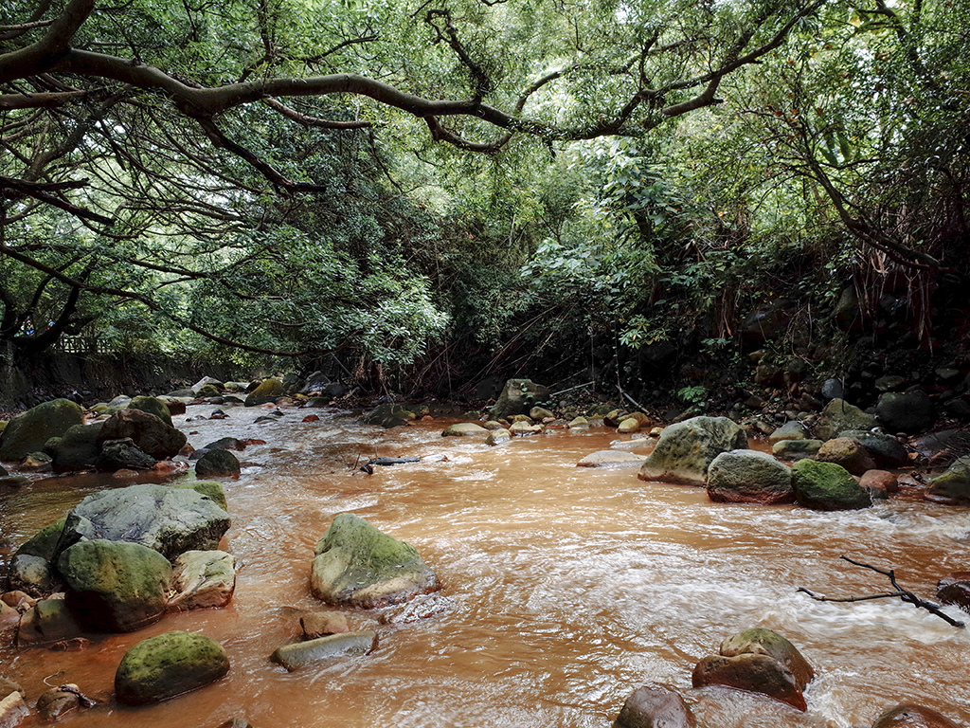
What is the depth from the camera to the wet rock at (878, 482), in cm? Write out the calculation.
Edges: (859, 483), (898, 483)
Actual span across the line of sight ≈ 34.8 cm
Span in the image = 898 − 859 = 39 px
Focal length ≈ 510 px
Distance = focal length × actual span / span in the image = 510 × 34.8 / 39 = 455.1 cm
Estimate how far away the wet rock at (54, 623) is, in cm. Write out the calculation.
Edges: (17, 633), (82, 633)
Actual span across the line of sight ≈ 34.7 cm
Span in the image = 82 − 17 = 65 px
Distance = focal length × actual span / span in the image = 510 × 34.7 / 65 = 272.3 cm
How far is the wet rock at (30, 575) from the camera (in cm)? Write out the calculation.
Edges: (7, 577), (53, 577)
Actual span across the line of sight ≈ 28.9 cm
Span in the image = 53 − 7 = 46 px
Distance = focal length × actual span / span in the image = 510 × 28.9 / 46 = 320.4 cm
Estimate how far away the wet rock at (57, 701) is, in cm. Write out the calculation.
Edges: (38, 712), (76, 690)
Actual span across the line of sight ≈ 17.9 cm
Span in the image = √((76 − 38)² + (712 − 690)²) = 44 px
Distance = focal length × actual span / span in the image = 510 × 17.9 / 44 = 207.5 cm
